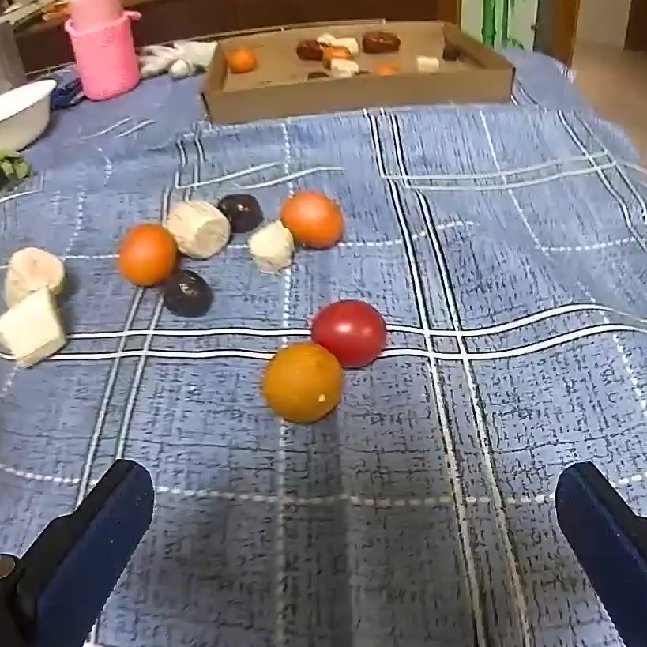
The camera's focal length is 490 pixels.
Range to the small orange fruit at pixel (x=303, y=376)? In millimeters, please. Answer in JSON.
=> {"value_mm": 182}
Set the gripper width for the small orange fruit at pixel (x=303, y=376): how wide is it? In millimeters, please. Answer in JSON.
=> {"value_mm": 31}
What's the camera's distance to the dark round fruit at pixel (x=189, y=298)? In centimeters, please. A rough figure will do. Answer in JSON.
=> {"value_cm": 23}
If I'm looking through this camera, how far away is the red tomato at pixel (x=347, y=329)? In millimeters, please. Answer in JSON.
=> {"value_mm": 201}
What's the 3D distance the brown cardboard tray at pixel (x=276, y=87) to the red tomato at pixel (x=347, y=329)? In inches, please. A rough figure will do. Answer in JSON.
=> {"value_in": 11}
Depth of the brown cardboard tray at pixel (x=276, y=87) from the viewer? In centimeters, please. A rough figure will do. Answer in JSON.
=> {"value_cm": 39}
